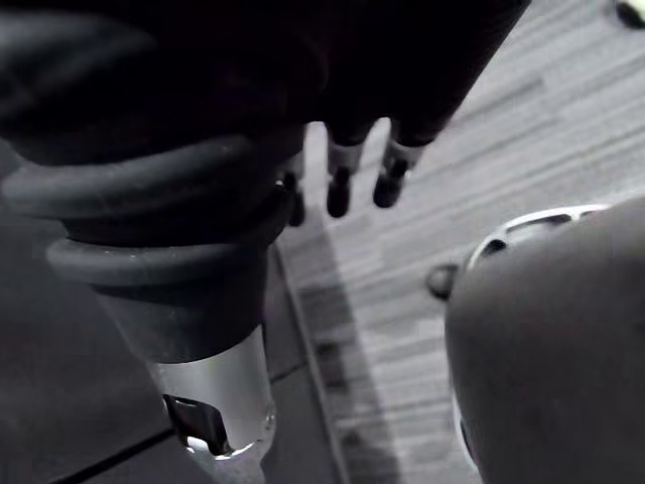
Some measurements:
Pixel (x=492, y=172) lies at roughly 55 cm from the camera.
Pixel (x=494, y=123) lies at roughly 55 cm from the camera.
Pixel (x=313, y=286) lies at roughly 70 cm from the camera.
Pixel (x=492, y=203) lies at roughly 55 cm from the camera.
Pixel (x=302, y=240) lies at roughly 72 cm from the camera.
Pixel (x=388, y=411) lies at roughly 62 cm from the camera.
